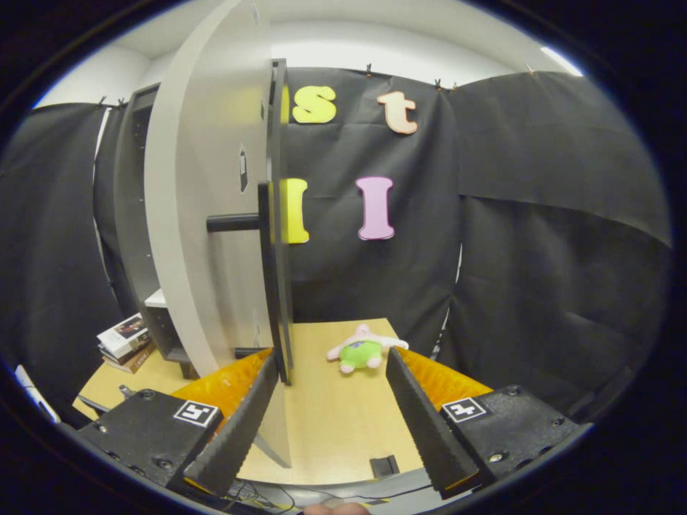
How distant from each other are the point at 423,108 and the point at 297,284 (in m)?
1.106

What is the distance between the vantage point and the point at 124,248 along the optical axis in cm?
31.5

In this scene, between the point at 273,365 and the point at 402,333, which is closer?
the point at 273,365

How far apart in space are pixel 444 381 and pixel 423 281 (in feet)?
3.356

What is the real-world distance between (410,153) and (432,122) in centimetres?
23.6

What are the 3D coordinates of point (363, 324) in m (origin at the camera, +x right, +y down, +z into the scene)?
(0.076, 0.277, 0.822)

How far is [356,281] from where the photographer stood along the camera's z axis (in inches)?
40.99

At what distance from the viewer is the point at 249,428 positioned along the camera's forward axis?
7.4 centimetres

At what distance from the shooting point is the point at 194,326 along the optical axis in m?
0.107

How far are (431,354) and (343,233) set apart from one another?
970 millimetres

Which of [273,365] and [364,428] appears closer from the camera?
[273,365]

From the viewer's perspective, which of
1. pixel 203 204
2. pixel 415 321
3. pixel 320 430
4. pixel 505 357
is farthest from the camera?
pixel 415 321

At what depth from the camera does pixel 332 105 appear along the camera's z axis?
82.6 centimetres

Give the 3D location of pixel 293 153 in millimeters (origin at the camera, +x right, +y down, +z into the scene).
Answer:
(-199, -498, 878)

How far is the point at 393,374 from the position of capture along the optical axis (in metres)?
0.130

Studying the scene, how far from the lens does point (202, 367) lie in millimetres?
114

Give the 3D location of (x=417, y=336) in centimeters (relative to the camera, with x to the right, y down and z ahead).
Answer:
(40.9, 48.0, 116.6)

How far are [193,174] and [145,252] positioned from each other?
0.441 meters

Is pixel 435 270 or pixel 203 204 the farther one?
pixel 435 270

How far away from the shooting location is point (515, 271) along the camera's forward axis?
731mm

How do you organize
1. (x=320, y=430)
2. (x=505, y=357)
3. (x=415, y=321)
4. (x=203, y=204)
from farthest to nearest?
(x=415, y=321) > (x=505, y=357) > (x=320, y=430) > (x=203, y=204)

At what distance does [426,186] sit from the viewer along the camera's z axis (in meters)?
0.942

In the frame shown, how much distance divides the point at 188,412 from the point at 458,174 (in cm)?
116.1
